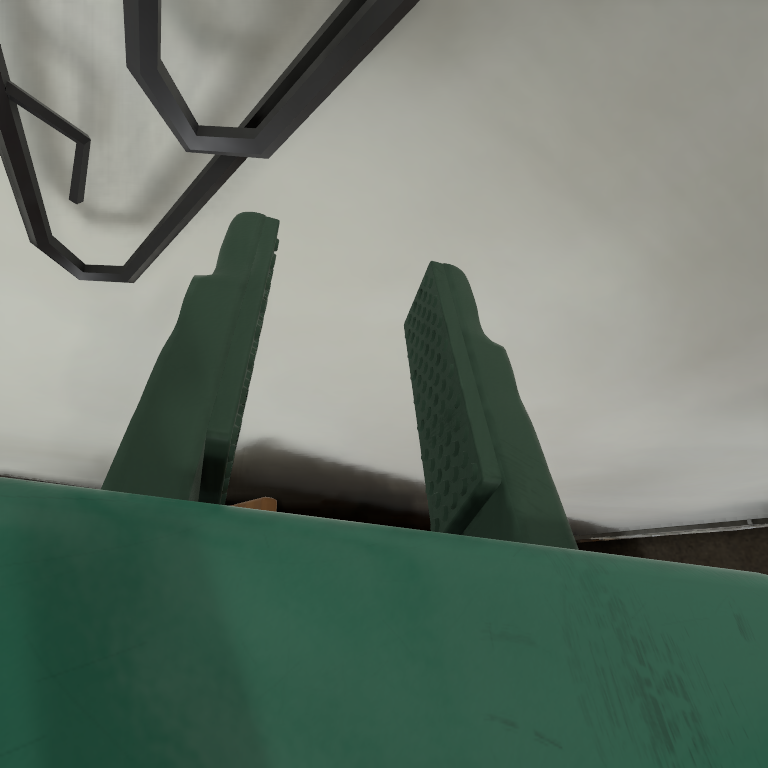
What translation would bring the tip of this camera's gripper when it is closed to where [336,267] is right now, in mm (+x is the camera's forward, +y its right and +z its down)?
(181, -20, -39)

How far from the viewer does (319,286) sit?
0.34 metres

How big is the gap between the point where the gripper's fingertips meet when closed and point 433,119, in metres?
0.12

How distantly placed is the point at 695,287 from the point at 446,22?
253mm

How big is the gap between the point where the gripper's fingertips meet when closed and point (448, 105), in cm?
12.0

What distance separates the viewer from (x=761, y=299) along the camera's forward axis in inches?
13.94

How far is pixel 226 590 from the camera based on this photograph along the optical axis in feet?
0.14

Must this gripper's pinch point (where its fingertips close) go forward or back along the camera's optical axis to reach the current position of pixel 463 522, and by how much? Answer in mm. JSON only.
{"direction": "back", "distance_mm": 54}

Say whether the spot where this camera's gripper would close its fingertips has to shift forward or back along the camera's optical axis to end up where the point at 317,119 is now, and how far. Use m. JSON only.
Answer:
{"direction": "forward", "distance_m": 0.083}

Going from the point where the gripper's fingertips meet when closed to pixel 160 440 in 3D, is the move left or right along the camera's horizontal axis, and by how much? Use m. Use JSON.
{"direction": "left", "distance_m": 0.019}

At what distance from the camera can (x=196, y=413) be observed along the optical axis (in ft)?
0.23

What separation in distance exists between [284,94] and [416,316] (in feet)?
0.31

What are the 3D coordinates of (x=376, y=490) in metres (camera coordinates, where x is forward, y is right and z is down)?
(0.944, -0.014, 0.200)

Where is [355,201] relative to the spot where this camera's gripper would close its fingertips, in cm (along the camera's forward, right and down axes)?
(12.9, -0.5, -6.2)

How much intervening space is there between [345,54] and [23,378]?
0.49 m

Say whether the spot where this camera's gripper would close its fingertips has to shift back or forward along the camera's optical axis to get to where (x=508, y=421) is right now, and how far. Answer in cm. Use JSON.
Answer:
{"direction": "back", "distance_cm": 5.1}

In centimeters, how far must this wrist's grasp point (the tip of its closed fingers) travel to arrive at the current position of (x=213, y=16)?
12.1

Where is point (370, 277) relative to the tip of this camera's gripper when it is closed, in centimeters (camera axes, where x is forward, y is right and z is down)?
(19.1, 0.1, -3.4)

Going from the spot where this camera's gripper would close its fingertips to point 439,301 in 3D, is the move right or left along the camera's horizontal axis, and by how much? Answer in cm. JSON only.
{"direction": "right", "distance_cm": 2.3}

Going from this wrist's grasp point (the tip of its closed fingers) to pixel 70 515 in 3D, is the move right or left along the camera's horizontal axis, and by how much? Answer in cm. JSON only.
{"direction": "left", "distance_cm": 1.6}
